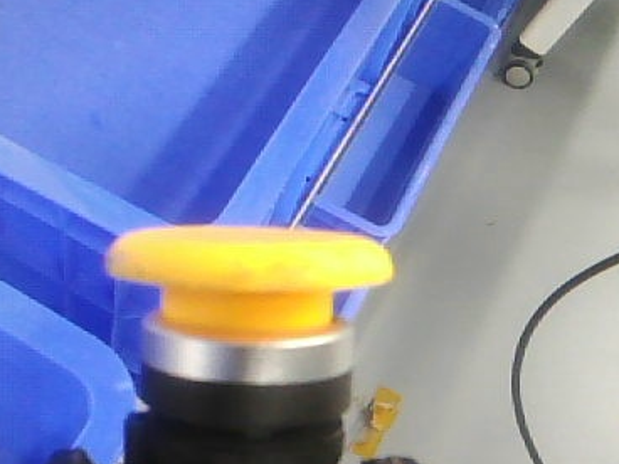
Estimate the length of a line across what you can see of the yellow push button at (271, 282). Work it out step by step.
True size ≈ 3.4 cm
Opposite edges: (137, 282), (387, 282)
Size in the image = 387 − 137 = 250 px
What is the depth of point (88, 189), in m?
0.305
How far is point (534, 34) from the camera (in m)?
1.710
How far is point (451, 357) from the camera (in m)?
1.411
